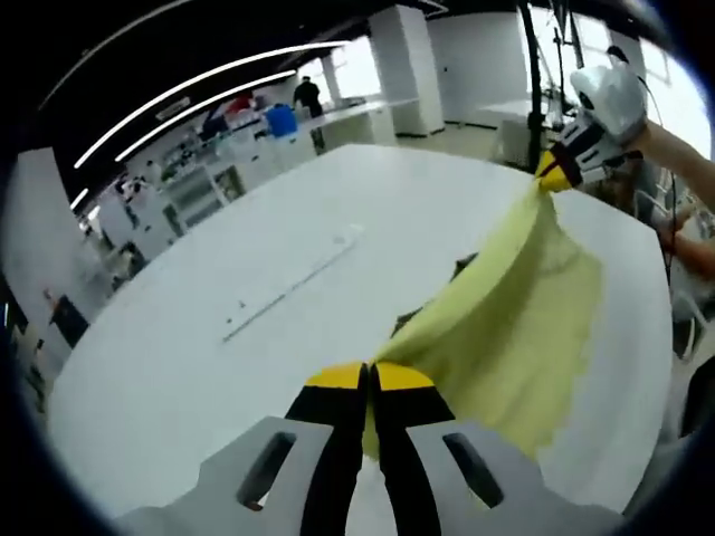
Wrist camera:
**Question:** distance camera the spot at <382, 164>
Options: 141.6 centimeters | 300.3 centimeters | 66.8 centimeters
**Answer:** 66.8 centimeters

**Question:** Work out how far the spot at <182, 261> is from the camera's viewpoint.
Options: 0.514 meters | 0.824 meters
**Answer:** 0.514 meters

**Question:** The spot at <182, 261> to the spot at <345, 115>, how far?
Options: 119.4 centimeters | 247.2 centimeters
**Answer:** 247.2 centimeters

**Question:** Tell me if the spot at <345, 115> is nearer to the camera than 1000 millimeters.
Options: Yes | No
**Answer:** No

